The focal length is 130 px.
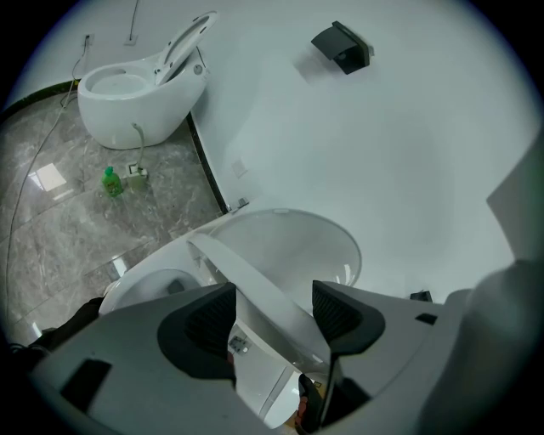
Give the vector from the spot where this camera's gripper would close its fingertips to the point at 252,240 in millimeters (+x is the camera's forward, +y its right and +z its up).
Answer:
(202, -59, -1)

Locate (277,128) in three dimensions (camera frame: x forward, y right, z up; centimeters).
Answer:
(48.6, 1.7, 38.8)

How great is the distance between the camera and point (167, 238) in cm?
59.8

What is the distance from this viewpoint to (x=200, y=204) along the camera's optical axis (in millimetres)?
799

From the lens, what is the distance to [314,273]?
0.913 ft

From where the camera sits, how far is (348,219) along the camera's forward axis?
46.5 centimetres

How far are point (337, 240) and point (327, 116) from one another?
0.435 metres

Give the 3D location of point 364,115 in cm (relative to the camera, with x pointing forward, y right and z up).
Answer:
(30.5, 30.0, 34.2)

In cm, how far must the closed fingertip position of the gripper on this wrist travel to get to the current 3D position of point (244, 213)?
21.3

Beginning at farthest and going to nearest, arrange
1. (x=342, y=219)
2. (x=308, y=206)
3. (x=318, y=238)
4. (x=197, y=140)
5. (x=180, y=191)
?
1. (x=197, y=140)
2. (x=180, y=191)
3. (x=308, y=206)
4. (x=342, y=219)
5. (x=318, y=238)

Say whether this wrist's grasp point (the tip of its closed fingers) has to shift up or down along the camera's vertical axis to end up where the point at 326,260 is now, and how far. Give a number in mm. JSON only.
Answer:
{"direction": "down", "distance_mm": 36}

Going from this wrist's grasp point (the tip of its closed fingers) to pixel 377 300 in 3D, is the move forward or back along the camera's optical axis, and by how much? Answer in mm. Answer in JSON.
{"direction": "back", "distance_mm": 60}

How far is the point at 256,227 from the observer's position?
296 mm

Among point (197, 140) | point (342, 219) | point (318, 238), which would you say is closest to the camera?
point (318, 238)

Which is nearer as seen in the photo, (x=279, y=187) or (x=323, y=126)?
(x=323, y=126)

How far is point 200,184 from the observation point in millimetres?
825

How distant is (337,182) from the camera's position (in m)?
0.440

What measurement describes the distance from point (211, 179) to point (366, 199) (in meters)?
0.923

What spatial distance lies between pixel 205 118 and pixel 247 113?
41.5 cm

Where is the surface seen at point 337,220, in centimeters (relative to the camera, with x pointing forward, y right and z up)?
(49.2, 25.7, -0.6)

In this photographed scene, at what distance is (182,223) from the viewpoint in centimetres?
68.4

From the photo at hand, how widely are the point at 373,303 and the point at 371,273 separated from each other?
610 millimetres

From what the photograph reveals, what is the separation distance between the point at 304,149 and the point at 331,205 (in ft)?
0.799

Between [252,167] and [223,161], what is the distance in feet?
0.793

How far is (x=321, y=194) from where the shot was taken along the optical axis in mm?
492

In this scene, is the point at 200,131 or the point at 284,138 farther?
the point at 200,131

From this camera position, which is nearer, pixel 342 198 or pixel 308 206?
pixel 342 198
